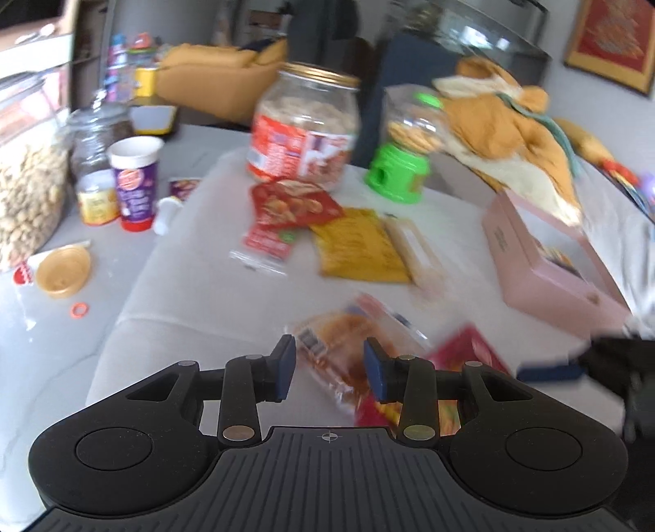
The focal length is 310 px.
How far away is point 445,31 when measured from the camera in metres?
1.28

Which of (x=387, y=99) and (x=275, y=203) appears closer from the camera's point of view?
(x=275, y=203)

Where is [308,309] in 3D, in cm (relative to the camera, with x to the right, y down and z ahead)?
(-1.4, 2.8, 21.7)

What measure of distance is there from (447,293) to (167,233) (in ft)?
0.85

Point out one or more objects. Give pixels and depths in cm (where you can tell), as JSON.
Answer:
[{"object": "clear-wrapped bread bun", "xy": [344, 340]}, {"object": "pink box", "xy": [545, 262], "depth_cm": 25.1}]

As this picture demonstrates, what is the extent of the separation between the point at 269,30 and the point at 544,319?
17.502 feet

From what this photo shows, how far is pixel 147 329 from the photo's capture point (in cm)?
16.6

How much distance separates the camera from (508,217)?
0.35 metres

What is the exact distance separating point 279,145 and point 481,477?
0.32 m

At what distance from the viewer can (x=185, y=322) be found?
0.18 m

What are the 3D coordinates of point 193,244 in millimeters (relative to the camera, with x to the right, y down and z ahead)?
(-109, -21, 233)

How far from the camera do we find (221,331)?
18.3cm

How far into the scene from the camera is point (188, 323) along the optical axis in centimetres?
17.9

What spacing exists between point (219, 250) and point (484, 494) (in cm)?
23.5

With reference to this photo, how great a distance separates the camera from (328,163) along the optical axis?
31.8 cm

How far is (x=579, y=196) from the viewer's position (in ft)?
2.92

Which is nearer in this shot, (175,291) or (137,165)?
(175,291)

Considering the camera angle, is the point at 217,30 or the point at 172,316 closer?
the point at 172,316
